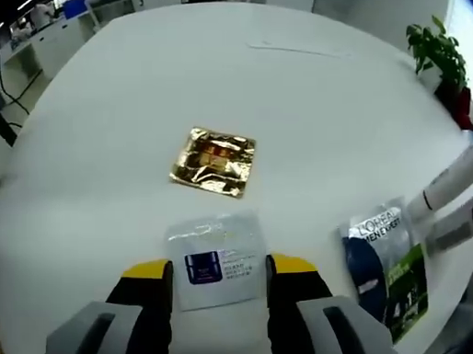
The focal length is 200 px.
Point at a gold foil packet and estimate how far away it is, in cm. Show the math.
Position in the image: (213, 161)
Edges: (181, 152), (249, 170)
Size in the image = sqrt((249 - 181)**2 + (170 - 152)**2) = 70 px
True size ~ 6.5 cm
Depth = focal length * true size / size in the image = 200 * 6.5 / 70 = 18.6 cm
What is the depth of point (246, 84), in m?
0.242
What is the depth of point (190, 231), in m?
0.142
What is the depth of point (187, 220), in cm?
14.6
